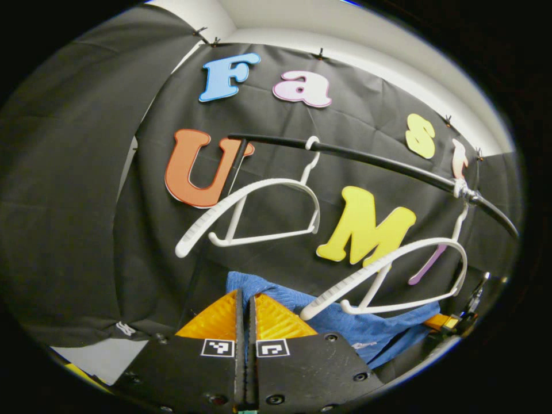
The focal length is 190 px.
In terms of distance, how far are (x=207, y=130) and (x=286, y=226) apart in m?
0.455

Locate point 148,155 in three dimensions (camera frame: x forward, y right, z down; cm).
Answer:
(52.2, -44.9, -21.9)

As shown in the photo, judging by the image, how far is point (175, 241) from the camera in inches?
23.12

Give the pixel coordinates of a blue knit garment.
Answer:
(375, 332)

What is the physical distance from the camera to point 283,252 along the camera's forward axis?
58.0cm

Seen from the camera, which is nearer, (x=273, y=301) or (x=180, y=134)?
(x=273, y=301)

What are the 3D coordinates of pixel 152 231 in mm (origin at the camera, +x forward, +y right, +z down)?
(573, -460, 104)

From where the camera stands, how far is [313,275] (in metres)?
0.579

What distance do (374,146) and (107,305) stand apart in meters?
1.422

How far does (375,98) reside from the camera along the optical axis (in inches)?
21.14

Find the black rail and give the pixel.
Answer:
(380, 161)

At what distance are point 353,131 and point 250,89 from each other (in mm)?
398

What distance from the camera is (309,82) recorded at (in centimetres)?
54.1

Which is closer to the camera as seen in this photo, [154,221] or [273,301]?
[273,301]

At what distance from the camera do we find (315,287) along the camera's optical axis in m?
0.576

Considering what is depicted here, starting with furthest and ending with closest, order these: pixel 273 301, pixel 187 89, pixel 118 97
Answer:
pixel 187 89
pixel 118 97
pixel 273 301

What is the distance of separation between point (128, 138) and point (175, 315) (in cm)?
91.9

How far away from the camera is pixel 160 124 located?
509 millimetres

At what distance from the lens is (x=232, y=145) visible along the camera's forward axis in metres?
0.557
